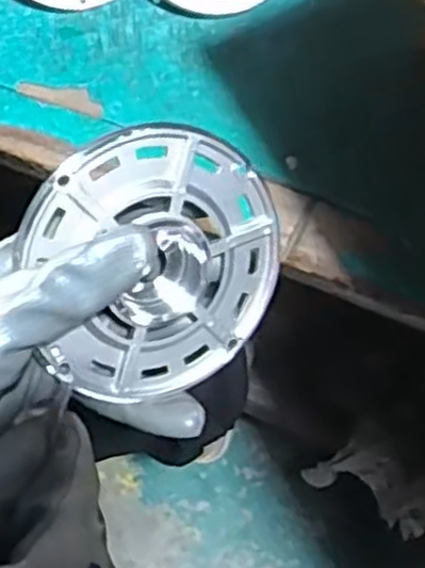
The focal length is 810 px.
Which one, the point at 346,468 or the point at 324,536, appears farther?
the point at 324,536

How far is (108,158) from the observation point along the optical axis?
29.6cm

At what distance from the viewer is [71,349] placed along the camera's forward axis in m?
0.32

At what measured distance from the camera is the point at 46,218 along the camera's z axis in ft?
0.96

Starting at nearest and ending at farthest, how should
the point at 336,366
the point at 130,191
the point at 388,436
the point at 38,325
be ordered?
the point at 38,325 < the point at 130,191 < the point at 388,436 < the point at 336,366

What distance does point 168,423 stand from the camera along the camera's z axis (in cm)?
33.0

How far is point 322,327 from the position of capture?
3.372 ft

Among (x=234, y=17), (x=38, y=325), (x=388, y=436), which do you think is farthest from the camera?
(x=388, y=436)

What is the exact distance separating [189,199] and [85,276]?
0.187 feet

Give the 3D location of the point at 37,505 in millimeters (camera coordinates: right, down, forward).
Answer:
(-60, 76, 275)

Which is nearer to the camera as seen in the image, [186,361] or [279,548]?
[186,361]

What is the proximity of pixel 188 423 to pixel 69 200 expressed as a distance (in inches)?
4.05

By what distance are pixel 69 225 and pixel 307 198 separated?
0.663ft

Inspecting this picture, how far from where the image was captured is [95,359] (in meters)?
0.32

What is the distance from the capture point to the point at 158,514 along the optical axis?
1.10 m

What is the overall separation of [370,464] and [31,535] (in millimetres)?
673

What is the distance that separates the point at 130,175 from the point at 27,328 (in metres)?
0.07

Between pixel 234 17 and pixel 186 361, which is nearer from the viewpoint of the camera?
pixel 186 361

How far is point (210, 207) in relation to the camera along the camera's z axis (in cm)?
32.0

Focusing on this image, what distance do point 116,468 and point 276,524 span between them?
226 mm

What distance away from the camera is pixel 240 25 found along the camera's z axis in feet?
1.66

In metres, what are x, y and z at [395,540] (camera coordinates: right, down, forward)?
(0.236, 0.332, 1.080)

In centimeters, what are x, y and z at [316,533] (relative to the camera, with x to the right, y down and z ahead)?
(13.7, 32.9, 109.3)
